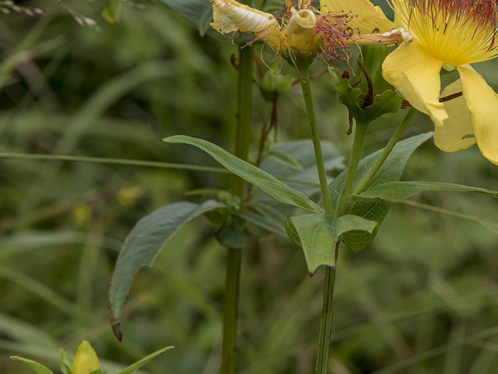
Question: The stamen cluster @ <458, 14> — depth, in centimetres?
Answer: 20.3 centimetres.

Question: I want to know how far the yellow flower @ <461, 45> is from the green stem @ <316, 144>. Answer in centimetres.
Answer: 3.8 centimetres.

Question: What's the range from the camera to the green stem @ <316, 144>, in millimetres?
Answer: 181 millimetres.

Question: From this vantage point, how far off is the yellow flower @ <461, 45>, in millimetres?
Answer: 203 millimetres.

